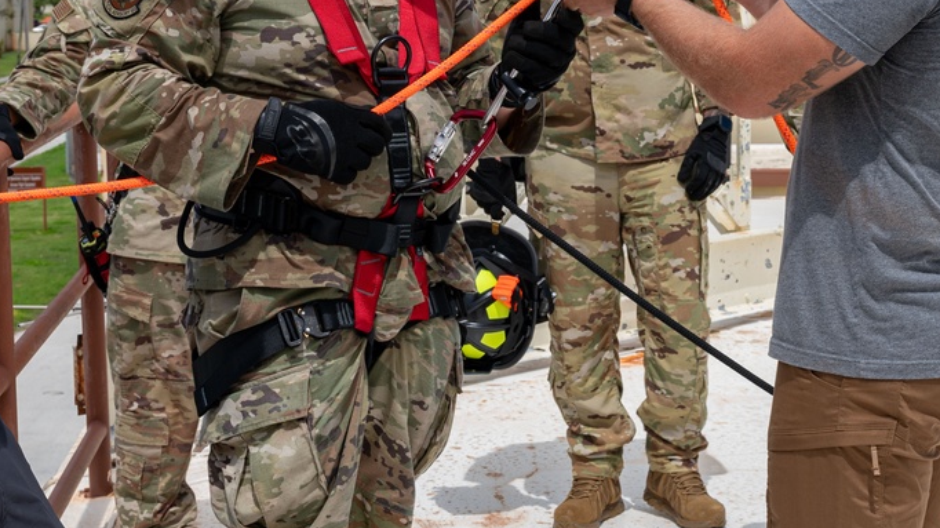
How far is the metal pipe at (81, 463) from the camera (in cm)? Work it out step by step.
Edge pixels: (102, 423), (53, 507)
True size ≈ 30.5 cm
Size in pixels = sqrt((102 - 53)^2 + (507 - 423)^2) = 97 px
Focal length ≈ 1290 px
Depth = focal length * true size / size in pixels = 1290 * 30.5 / 97 = 405.6 cm
